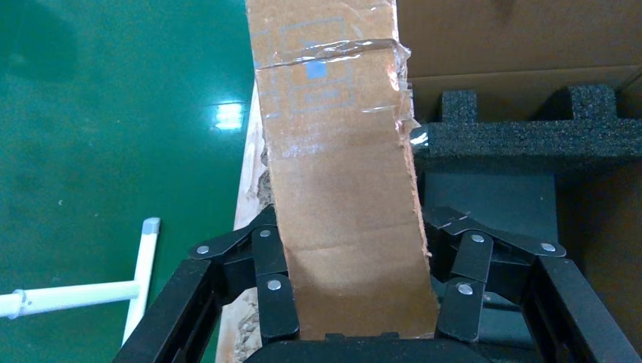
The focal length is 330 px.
is the box near [341, 189] more distant from the lens than point [135, 140]
Write 1 for yes and 0 for no. Answer: 0
Camera-to-point [0, 157] range? Answer in cm. A rough figure will do. Just the number. Answer: 60
What depth does the camera see point [148, 260] at? Answer in cm. A rough figure will do. Just the number. Answer: 49
Hey, which is nearer the camera, point [151, 277] or point [338, 161]? Answer: point [338, 161]
Estimate the real-world distance between point [135, 140] and the box near [341, 189]. Answer in cm. A rough figure will do. Just the number. Answer: 52
i need the depth for point [353, 162]
Answer in cm. A rough figure will do. Just the number. Answer: 11
